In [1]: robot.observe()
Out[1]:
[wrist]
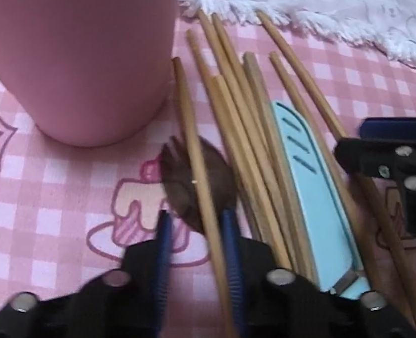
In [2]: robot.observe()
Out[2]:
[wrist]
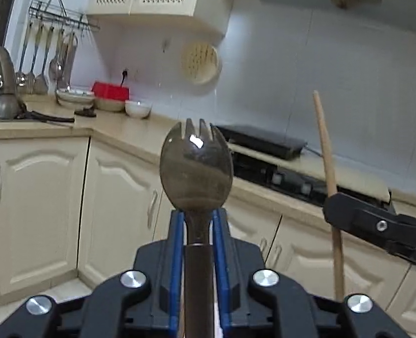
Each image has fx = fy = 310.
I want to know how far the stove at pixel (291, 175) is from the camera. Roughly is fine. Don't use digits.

Ninety-nine centimetres.

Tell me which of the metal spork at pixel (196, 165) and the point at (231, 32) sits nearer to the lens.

The metal spork at pixel (196, 165).

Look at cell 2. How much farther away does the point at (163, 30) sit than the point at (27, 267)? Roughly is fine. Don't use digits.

Fifty-three centimetres.

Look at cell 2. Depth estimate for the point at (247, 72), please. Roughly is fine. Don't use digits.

One hundred forty-four centimetres.

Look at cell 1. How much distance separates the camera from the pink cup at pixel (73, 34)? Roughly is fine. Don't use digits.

Seven centimetres.

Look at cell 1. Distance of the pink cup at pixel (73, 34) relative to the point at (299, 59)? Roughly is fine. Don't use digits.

Fourteen centimetres.

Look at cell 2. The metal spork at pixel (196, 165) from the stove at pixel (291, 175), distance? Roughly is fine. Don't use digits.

Ninety centimetres.

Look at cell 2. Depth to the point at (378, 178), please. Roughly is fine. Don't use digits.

One hundred twenty-one centimetres.

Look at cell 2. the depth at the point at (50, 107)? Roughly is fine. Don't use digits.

One hundred thirty-two centimetres.

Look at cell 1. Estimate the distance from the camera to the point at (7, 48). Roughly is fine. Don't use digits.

Seven centimetres.

